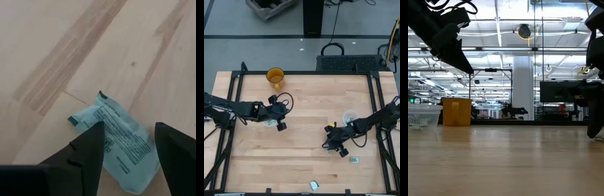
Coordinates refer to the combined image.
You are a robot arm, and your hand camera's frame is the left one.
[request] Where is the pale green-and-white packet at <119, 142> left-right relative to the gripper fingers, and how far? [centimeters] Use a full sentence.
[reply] Compared with the fingertips, the pale green-and-white packet at <119, 142> sits off to the side by 0.6 centimeters left.
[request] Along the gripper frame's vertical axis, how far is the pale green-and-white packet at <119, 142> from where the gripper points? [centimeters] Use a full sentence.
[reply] The TCP, moving up or down in the tool frame to center on the pale green-and-white packet at <119, 142>, needs to go 0.6 centimeters down.
